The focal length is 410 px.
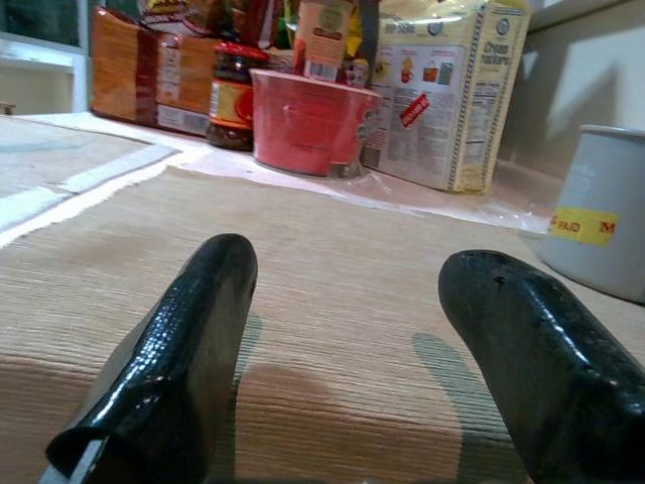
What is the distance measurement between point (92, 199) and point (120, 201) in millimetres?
13

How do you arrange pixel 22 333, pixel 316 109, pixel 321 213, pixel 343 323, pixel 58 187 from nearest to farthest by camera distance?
1. pixel 22 333
2. pixel 343 323
3. pixel 58 187
4. pixel 321 213
5. pixel 316 109

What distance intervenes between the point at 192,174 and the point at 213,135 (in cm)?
17.7

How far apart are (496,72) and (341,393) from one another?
0.403 metres

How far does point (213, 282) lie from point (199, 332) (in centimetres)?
1.3

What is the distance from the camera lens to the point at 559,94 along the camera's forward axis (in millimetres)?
460

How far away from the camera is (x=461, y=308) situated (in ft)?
0.325

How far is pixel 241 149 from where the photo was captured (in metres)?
0.465

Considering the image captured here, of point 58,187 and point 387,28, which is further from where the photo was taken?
point 387,28

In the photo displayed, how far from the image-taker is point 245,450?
0.100 metres

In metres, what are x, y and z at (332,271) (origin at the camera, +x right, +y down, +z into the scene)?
(0.004, 0.015, 0.177)

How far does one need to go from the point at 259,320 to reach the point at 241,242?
4.1 centimetres

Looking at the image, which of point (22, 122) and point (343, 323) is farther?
point (22, 122)

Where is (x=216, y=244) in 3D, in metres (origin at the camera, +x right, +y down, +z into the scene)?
(-0.024, 0.002, 0.091)

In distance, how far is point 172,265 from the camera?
155 mm

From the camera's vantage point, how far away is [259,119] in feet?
1.275

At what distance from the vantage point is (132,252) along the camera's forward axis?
161mm

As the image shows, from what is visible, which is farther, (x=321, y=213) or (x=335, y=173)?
(x=335, y=173)

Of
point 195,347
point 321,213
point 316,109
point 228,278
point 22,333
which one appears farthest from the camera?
point 316,109

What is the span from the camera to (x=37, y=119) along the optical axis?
16.54 inches

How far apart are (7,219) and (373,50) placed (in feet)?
1.416

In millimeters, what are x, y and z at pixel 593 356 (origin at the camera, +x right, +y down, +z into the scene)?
(41, 18, 61)

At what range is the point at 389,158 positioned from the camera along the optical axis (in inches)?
19.02
